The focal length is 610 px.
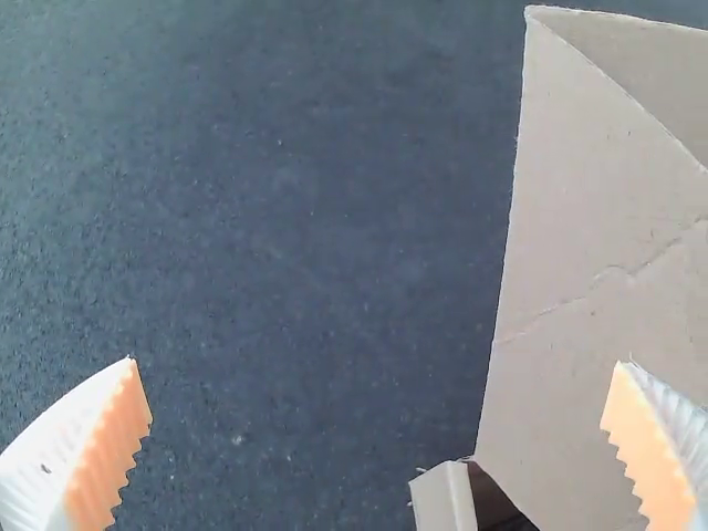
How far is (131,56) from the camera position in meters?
0.344

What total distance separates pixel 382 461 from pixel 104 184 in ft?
0.677

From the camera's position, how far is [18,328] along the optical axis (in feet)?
0.857

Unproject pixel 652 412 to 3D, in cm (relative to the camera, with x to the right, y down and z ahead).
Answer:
(5.2, 2.6, 10.4)

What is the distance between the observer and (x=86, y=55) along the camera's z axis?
1.128ft

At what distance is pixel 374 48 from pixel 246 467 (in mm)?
258

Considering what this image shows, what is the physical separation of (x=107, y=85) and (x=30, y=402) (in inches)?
7.92

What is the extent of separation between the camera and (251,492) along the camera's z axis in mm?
243

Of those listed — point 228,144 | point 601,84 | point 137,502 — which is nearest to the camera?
point 601,84

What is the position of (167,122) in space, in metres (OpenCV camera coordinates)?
(-0.123, -0.089, 0.323)

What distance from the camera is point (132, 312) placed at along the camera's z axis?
27.2cm

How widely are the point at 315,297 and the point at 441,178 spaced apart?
95mm

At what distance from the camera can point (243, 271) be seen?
0.943ft

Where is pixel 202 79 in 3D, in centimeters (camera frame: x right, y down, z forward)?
(-10.8, -11.9, 33.9)

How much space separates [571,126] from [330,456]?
174 millimetres

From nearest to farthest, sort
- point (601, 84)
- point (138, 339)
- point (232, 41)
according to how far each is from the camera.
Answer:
1. point (601, 84)
2. point (138, 339)
3. point (232, 41)

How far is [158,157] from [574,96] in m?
0.244

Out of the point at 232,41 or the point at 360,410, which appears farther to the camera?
the point at 232,41

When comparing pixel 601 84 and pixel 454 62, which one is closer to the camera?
pixel 601 84

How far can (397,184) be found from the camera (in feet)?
1.040

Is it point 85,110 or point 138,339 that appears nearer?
point 138,339

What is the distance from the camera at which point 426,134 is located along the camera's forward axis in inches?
13.12

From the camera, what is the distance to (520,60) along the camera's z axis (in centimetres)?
37.0
